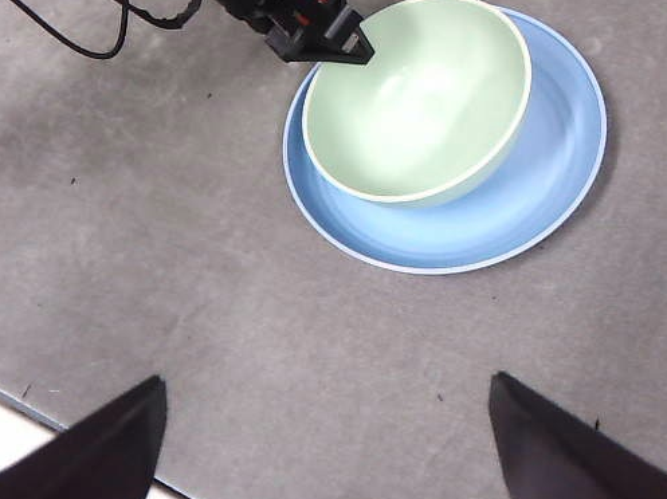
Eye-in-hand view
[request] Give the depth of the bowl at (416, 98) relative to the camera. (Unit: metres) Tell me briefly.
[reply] From the lens, the bowl at (416, 98) is about 0.411 metres away.
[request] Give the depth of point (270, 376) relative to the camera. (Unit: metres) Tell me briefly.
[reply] From the lens, point (270, 376) is about 0.368 metres away.
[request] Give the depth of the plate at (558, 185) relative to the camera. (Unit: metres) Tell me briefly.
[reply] From the lens, the plate at (558, 185) is about 0.369 metres away.
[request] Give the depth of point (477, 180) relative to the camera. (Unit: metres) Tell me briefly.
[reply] From the lens, point (477, 180) is about 0.349 metres away.
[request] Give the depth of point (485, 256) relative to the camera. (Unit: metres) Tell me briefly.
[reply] From the lens, point (485, 256) is about 0.354 metres away.
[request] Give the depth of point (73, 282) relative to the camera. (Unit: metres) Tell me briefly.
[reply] From the lens, point (73, 282) is about 0.425 metres away.
